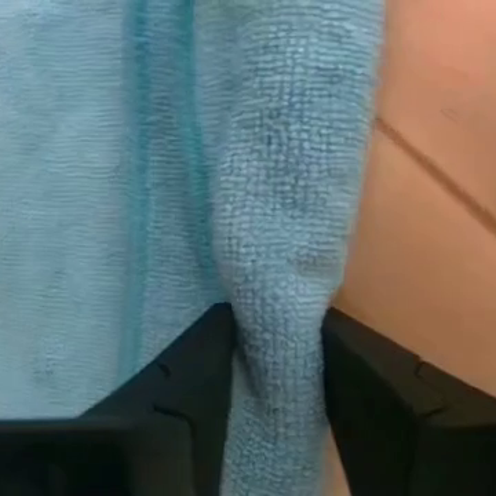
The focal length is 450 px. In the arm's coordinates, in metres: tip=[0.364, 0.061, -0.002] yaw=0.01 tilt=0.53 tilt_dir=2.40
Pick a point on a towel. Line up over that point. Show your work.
Towel: pixel (284, 276)
Going straight down, the gripper lands at: (285, 325)
Error right in the picture: about 0.002 m
Error up in the picture: about 0.013 m
Picture right, in the arm's axes = (cos(yaw), sin(yaw)) = (cos(0.01), sin(0.01)) = (1.000, 0.010)
Picture up, in the arm's axes = (-sin(yaw), cos(yaw)) = (-0.010, 1.000)
Move = error right * picture right + error up * picture up = 0.002 * (1.000, 0.010) + 0.013 * (-0.010, 1.000) = (0.002, 0.013) m
Goal = tip + move = (0.364, 0.061) + (0.002, 0.013) = (0.366, 0.074) m
Distance to move = sqrt(0.002^2 + 0.013^2) = 0.013 m
Lined up already (within 0.02 m)? 0.013 < 0.02, so yes
